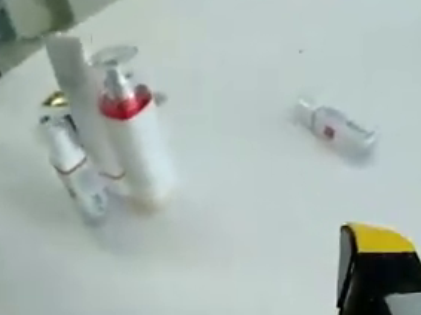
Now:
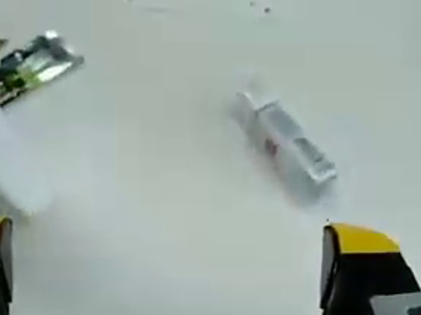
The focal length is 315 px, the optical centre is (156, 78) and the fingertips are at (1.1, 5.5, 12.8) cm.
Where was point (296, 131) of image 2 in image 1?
[345, 118]
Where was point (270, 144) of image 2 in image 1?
[328, 130]
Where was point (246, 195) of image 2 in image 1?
[317, 165]
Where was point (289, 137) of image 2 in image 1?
[342, 122]
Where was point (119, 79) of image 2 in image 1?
[201, 105]
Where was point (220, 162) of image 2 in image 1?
[294, 149]
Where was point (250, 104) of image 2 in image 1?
[308, 109]
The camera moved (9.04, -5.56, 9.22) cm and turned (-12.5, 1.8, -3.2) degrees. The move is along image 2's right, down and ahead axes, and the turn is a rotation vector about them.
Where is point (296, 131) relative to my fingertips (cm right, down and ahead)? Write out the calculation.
In image 1: (345, 118)
Lens distortion: large, but it mostly cancels out here
Without the rotation = (345, 118) rotated by (12.5, -1.8, 3.2) degrees = (330, 59)
Parallax in y = 59 - 131 = -72 px
Pixels from centre = 59 - 78 = -19 px
Depth = (focal length * move down - pixels from centre * move ahead) / parallax = (315 * (-5.56) - (-19) * 9.22) / (-72) = (-1751.4 - (-175.18)) / (-72) = -1576.22 / (-72) = 21.9 cm
Right of the camera ~ 10.5 cm
Down from the camera ~ 4.0 cm
From the fingertips = (right, down, depth) - fingertips = (10.5, 4.0, 21.9) - (1.1, 5.5, 12.8) = (9.4, -1.5, 9.1) cm
Between the fingers? no
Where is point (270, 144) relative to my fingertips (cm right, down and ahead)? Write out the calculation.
In image 1: (328, 130)
Lens distortion: large, but it mostly cancels out here
Without the rotation = (328, 130) rotated by (12.5, -1.8, 3.2) degrees = (312, 69)
Parallax in y = 69 - 144 = -75 px
Pixels from centre = 69 - 78 = -9 px
Depth = (focal length * move down - pixels from centre * move ahead) / parallax = (315 * (-5.56) - (-9) * 9.22) / (-75) = (-1751.4 - (-82.98)) / (-75) = -1668.42 / (-75) = 22.2 cm
Right of the camera ~ 8.5 cm
Down from the camera ~ 5.0 cm
From the fingertips = (right, down, depth) - fingertips = (8.5, 5.0, 22.2) - (1.1, 5.5, 12.8) = (7.4, -0.5, 9.4) cm
Between the fingers? no
